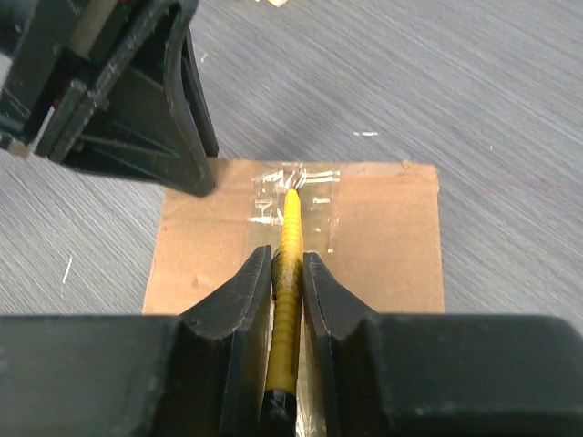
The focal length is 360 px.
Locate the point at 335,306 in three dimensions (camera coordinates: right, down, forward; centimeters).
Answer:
(1.0, 2.2, 8.7)

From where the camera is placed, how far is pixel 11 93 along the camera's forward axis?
12.3 cm

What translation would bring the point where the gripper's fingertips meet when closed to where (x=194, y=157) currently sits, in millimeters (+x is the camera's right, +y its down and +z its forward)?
(-45, -47, 22)

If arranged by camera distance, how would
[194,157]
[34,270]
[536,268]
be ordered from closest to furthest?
[194,157], [536,268], [34,270]

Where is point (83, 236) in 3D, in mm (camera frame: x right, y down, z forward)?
(-189, 16, 319)

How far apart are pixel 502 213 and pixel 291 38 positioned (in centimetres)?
26.6

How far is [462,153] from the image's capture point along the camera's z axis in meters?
0.32

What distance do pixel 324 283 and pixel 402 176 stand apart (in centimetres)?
12.2

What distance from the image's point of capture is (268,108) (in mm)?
346

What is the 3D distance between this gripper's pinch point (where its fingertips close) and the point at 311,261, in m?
0.03

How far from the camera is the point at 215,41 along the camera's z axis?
0.38 meters

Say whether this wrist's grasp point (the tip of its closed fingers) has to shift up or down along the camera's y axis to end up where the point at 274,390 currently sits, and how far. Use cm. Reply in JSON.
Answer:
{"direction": "down", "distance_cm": 2.8}

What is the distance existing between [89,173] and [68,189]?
0.21 metres

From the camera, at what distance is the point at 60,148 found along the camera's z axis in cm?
14.5

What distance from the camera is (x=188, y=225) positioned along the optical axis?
206 mm

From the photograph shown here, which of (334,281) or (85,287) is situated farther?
(85,287)

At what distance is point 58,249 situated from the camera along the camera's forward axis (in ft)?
1.04

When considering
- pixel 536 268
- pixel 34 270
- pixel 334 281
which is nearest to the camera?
pixel 334 281

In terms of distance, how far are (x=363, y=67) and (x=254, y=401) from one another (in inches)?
13.46

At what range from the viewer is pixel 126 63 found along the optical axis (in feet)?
0.39

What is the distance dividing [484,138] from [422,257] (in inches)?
7.56

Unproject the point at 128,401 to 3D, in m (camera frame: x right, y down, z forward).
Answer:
(-0.014, 0.015, 0.029)

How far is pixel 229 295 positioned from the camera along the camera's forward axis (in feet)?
0.31

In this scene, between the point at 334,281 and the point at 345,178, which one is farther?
the point at 345,178

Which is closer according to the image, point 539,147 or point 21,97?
point 21,97

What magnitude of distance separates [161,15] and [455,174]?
275mm

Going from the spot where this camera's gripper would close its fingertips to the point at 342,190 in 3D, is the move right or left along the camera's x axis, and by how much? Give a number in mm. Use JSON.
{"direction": "right", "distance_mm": 32}
